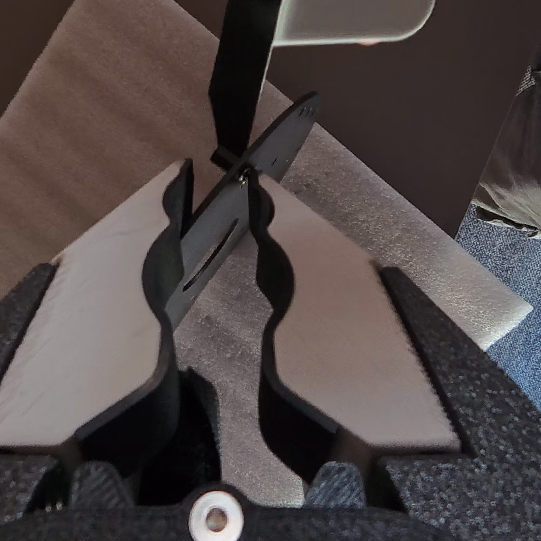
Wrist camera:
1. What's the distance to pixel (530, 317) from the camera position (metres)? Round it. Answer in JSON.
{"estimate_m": 1.44}
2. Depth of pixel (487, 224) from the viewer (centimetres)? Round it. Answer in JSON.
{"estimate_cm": 134}
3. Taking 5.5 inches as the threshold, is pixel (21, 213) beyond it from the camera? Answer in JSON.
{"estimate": true}
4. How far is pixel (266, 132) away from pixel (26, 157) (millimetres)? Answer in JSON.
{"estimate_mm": 202}
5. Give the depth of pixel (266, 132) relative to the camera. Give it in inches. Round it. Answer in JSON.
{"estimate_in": 6}
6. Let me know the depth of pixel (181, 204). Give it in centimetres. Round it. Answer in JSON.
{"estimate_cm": 12}
